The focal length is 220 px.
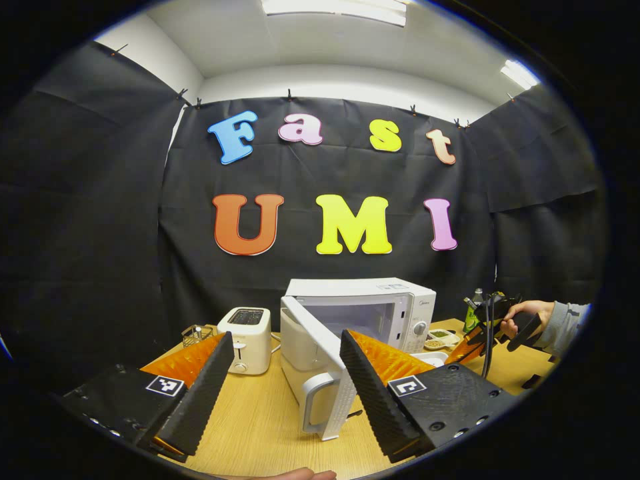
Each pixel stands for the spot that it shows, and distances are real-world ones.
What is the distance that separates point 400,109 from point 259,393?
5.338ft

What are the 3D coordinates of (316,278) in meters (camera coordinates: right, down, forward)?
(-0.013, 0.177, 0.856)

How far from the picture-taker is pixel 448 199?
95.5 cm

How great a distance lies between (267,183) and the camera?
86.9 centimetres

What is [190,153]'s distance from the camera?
77.9cm

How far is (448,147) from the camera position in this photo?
102.0 centimetres

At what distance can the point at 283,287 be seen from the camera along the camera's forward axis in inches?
32.48

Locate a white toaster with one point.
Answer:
(247, 339)

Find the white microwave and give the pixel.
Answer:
(362, 310)

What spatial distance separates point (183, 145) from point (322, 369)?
110.2 cm

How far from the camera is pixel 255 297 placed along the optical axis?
2.611 feet

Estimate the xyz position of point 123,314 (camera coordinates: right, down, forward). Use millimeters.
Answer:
(-676, 300, 460)

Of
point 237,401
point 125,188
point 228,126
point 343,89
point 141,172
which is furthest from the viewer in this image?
point 343,89

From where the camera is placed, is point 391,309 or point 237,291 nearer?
point 391,309

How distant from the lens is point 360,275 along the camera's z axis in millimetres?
883

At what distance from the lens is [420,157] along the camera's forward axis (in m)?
0.99

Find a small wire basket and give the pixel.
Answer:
(195, 333)

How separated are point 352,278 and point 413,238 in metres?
0.35

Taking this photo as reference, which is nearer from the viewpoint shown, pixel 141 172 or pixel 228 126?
pixel 141 172

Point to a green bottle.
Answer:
(469,319)

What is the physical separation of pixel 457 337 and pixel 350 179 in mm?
872
